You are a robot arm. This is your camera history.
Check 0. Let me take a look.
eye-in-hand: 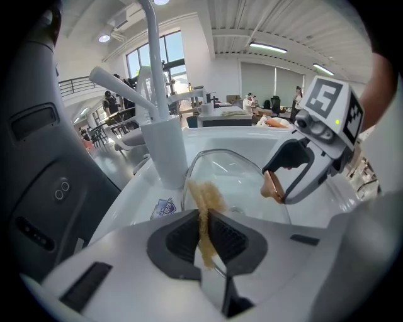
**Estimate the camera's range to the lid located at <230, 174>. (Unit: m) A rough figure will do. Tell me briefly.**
About 0.37 m.

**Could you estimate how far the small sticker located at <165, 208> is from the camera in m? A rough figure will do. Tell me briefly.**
Maybe 0.13 m.

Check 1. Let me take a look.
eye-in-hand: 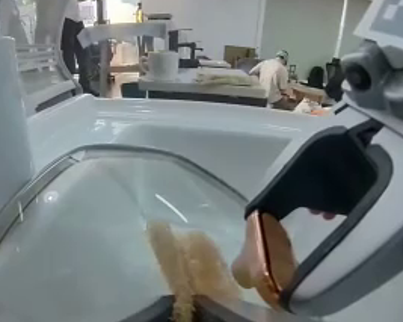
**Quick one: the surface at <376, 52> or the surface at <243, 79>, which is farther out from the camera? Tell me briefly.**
I think the surface at <243, 79>.

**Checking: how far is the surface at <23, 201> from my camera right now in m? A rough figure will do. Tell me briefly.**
Somewhere near 0.11 m.

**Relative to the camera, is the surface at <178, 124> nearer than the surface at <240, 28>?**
yes

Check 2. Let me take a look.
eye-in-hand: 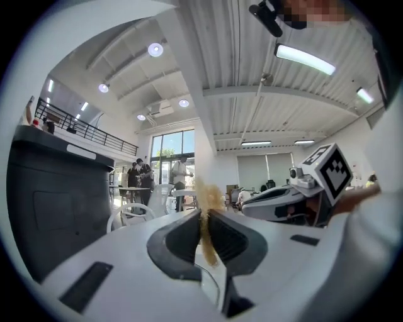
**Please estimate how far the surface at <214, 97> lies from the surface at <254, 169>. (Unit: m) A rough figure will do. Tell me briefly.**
roughly 4.38 m

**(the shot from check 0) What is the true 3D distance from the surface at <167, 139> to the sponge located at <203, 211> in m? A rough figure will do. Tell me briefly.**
0.10 m or so.

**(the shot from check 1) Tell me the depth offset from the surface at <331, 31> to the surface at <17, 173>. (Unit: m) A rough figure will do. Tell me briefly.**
I'd say -3.99 m.

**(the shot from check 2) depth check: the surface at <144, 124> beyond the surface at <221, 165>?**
yes

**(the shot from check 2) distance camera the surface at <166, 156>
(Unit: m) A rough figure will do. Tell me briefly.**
The depth is 5.77 m.

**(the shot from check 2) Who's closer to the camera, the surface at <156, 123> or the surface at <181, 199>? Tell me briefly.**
The surface at <181, 199>, by the look of it.

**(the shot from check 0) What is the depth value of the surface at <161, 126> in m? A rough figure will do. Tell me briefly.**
It's roughly 0.10 m from the lens.

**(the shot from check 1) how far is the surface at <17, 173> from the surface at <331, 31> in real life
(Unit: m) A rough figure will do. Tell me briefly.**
Around 5.60 m, point to point.

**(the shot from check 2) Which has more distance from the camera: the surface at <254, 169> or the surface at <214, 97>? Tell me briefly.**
Farther: the surface at <254, 169>

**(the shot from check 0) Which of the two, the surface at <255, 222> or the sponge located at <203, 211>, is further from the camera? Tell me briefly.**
Looks like the sponge located at <203, 211>.

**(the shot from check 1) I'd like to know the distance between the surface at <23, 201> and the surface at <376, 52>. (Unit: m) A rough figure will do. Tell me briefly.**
That's roughly 0.22 m.

